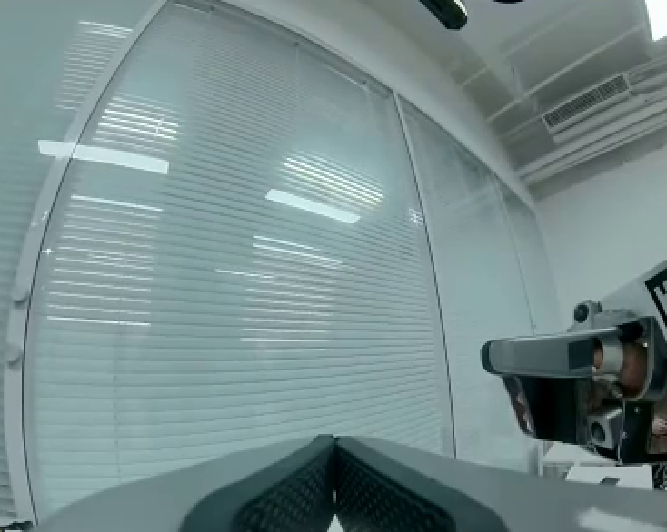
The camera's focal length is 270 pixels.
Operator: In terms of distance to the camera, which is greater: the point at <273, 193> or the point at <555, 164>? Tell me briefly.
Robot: The point at <555, 164> is the more distant one.
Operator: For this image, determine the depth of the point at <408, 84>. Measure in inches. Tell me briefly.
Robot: 58.5 in.
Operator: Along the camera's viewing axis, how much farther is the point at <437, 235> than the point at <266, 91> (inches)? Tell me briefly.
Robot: Roughly 10.3 in farther from the camera.
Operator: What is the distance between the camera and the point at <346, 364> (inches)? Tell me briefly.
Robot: Approximately 25.6 in.
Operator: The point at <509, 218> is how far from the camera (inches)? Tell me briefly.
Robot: The camera is 73.0 in from the point at <509, 218>.
